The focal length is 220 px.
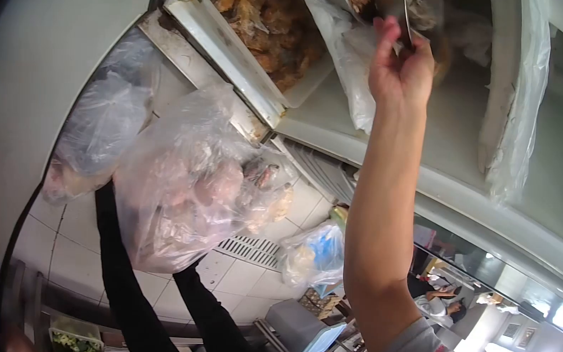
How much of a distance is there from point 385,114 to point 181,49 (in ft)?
1.75

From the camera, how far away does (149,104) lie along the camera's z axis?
54.3 centimetres

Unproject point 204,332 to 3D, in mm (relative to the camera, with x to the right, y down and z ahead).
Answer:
(-266, 514, 557)

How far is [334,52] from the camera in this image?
291 mm

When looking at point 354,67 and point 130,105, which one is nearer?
point 354,67

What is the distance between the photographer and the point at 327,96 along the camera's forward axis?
552 millimetres

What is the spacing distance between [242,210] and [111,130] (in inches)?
23.36

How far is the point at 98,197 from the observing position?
0.55 meters

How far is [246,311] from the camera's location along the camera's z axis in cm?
144.1

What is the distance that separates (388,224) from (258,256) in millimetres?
1189

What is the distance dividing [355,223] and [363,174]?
60 millimetres

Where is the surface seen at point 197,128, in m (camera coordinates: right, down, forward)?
(-0.209, -0.116, 0.507)

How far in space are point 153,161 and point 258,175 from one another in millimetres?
480

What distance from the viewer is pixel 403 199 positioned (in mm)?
213

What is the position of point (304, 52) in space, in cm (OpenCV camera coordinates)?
(5.5, -32.2, 50.5)

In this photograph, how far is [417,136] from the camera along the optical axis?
7.74 inches

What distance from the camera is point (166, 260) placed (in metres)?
0.64

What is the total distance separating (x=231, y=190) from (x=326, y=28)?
2.173ft

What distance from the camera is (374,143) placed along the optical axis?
0.22m
